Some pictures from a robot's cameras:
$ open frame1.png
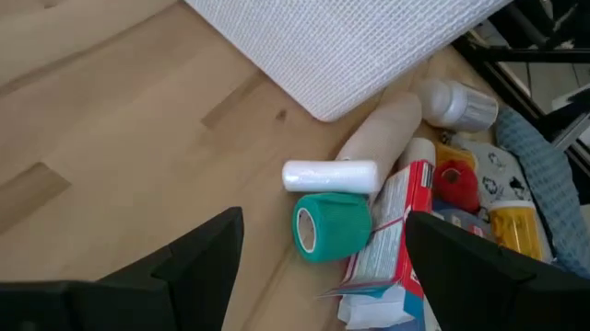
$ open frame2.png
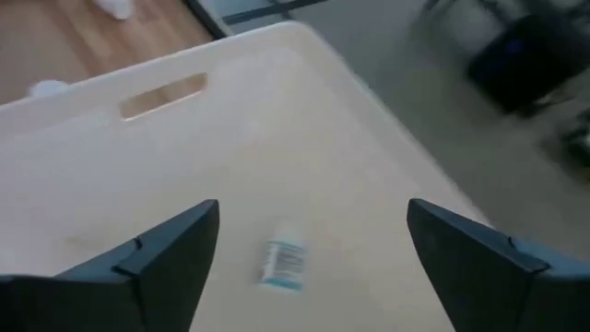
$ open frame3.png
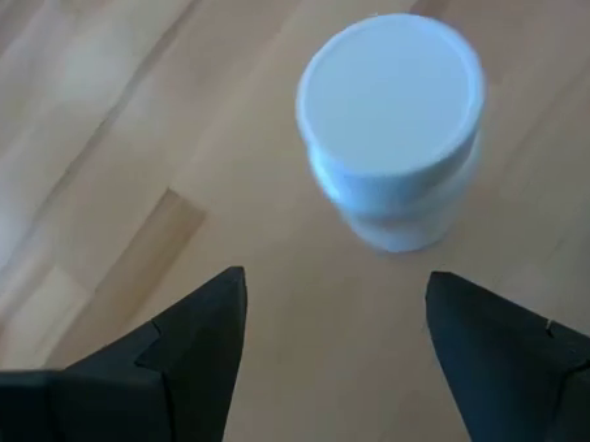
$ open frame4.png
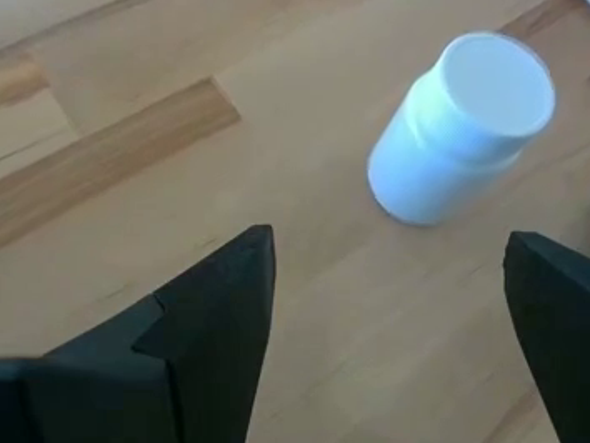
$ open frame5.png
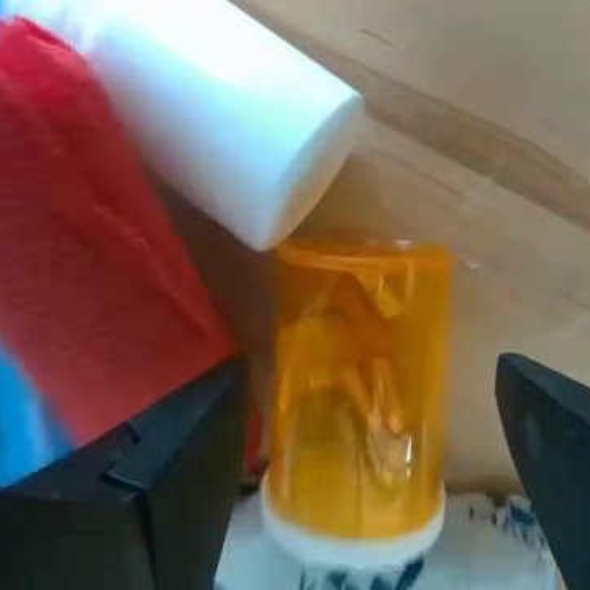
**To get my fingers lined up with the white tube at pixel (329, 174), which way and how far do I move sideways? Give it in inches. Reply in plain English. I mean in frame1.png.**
Compared with the fingertips, the white tube at pixel (329, 174) sits off to the side by 0.6 in right.

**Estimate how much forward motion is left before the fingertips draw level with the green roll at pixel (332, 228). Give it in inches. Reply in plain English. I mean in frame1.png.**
The forward offset of the green roll at pixel (332, 228) from the gripper's fingertips along the gripper's axis is 3.7 in.

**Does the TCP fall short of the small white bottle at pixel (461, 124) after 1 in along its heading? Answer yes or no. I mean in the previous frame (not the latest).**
yes

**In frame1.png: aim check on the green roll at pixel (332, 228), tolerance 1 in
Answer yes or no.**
no

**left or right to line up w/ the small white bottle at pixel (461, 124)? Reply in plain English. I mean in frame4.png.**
In the photo, the small white bottle at pixel (461, 124) is found to the right of the gripper.

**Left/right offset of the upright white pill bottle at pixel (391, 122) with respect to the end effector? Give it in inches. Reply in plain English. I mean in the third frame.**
The TCP must translate sideways to align with the upright white pill bottle at pixel (391, 122), by 0.3 in right.

